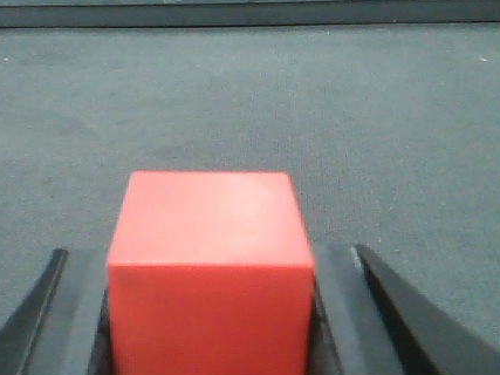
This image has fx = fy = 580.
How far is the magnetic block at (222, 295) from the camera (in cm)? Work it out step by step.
Actual size ≈ 3.4 cm
Edges: (108, 295), (314, 295)
Size in the image = 314 − 108 = 206 px
Distance from the camera = focal length × actual size ÷ size in the image = 580 × 3.4 ÷ 206 = 9.6 cm
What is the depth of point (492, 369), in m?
0.076
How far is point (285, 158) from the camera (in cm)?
57.4
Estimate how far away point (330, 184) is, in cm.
52.3
